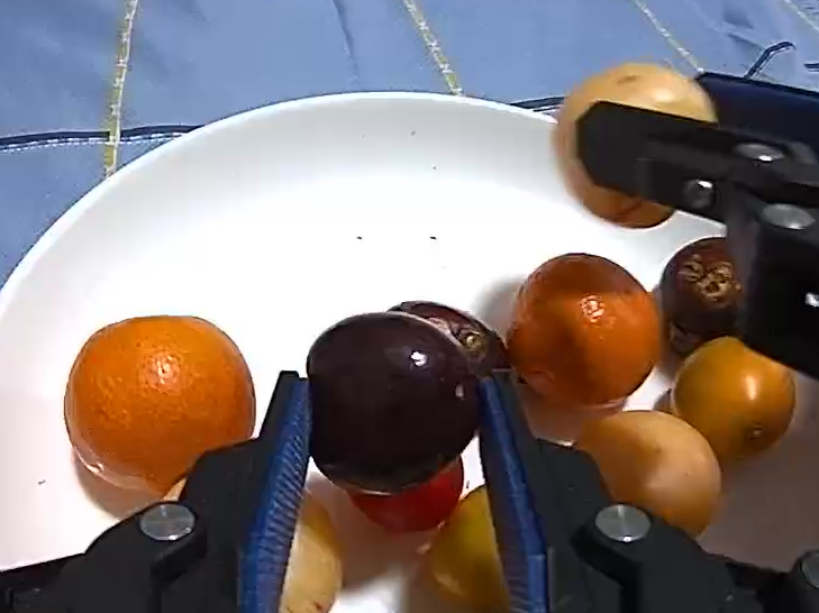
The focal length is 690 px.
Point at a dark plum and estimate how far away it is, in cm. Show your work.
Position in the image: (392, 387)
Edge pixels: (387, 312), (399, 490)
Apparent size = sqrt((399 - 387)^2 + (490 - 312)^2) = 178 px
Actual size ≈ 3.1 cm
Distance from the camera = focal length * actual size / apparent size = 690 * 3.1 / 178 = 12.0 cm
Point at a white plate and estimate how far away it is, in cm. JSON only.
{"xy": [299, 216], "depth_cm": 23.1}
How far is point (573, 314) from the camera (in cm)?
17.6
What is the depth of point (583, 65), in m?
0.35
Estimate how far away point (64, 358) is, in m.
0.17
